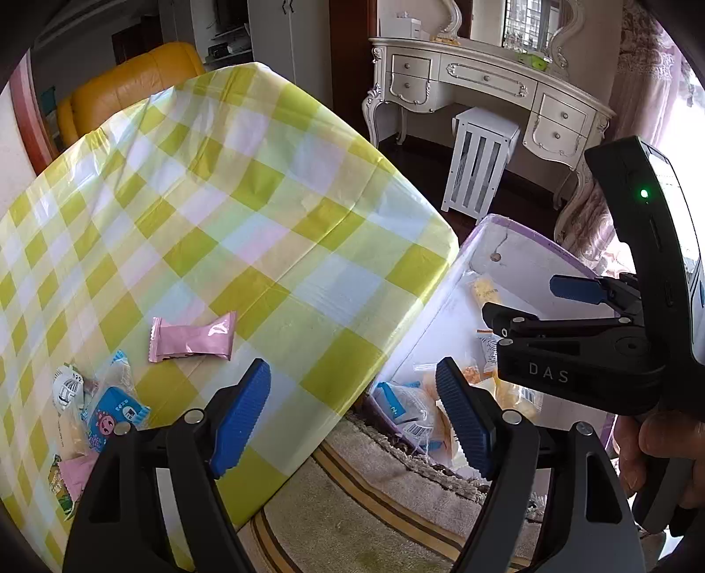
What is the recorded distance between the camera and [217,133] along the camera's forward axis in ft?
0.951

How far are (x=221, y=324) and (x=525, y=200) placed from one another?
1.706 meters

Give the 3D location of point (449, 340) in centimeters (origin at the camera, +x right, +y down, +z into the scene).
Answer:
(12.7, 6.2, 34.3)

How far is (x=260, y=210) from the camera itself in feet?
0.930

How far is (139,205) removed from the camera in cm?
29.1

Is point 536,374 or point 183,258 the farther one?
point 183,258

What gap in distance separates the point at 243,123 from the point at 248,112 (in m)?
0.016

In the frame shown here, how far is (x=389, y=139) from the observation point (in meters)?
1.600

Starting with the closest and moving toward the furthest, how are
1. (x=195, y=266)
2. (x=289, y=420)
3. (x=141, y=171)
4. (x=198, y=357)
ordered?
(x=289, y=420) → (x=198, y=357) → (x=195, y=266) → (x=141, y=171)

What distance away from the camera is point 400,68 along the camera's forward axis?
36.83 inches

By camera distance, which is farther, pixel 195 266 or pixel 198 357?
pixel 195 266

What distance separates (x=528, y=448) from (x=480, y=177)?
1.184 metres

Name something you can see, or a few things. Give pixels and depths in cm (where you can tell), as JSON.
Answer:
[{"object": "pink packet", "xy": [192, 336], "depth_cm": 17.4}, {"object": "fringed rug", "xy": [375, 507], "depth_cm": 11.3}, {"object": "blue packet", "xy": [115, 412]}, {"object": "box", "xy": [523, 254], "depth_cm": 33.7}, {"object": "checked tablecloth", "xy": [247, 211], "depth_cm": 28.3}]

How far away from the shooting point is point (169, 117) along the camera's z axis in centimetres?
32.7

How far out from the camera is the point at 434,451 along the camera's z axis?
0.247 metres

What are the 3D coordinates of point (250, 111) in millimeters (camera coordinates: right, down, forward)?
(-129, -227, 266)

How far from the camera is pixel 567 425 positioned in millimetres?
237

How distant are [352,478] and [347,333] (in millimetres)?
103
